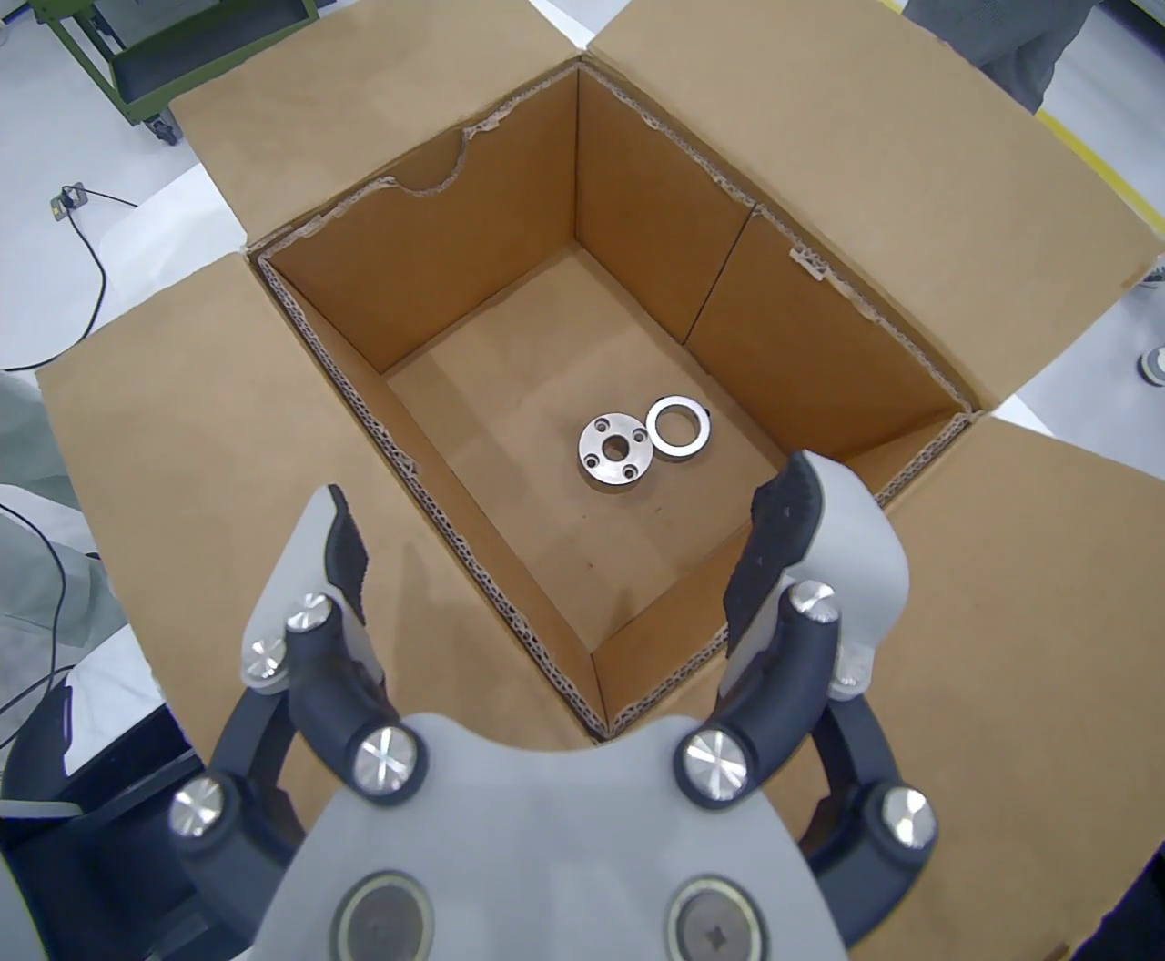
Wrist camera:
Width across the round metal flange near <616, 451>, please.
Around 2.2 inches
